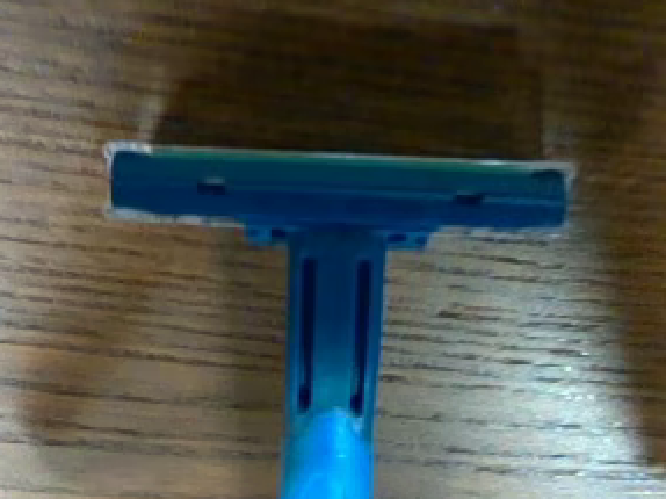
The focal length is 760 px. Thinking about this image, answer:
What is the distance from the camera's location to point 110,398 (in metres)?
0.096

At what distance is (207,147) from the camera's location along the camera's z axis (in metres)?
0.077

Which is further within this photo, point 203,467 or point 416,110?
point 203,467

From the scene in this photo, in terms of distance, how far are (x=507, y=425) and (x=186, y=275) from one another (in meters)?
0.045

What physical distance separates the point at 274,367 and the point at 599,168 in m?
0.044

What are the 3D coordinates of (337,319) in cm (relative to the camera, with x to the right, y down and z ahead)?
(0.0, 0.7, 7.0)

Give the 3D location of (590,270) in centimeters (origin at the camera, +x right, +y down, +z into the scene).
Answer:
(2.9, 0.2, 8.4)

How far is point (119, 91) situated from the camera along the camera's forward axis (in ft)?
0.243

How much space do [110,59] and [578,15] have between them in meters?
0.044

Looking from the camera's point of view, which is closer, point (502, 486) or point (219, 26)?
point (219, 26)

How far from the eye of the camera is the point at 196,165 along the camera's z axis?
6.8 centimetres

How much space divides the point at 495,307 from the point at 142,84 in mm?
45

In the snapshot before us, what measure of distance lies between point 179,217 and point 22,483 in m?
0.059

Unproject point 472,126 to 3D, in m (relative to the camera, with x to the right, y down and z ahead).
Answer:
(0.014, -0.012, 0.075)

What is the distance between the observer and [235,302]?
0.088 metres

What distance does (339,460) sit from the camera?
7.6 cm

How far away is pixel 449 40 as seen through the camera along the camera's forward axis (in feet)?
0.230

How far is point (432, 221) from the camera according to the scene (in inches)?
2.65

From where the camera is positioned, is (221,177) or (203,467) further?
(203,467)

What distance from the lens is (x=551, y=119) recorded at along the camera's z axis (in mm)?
74
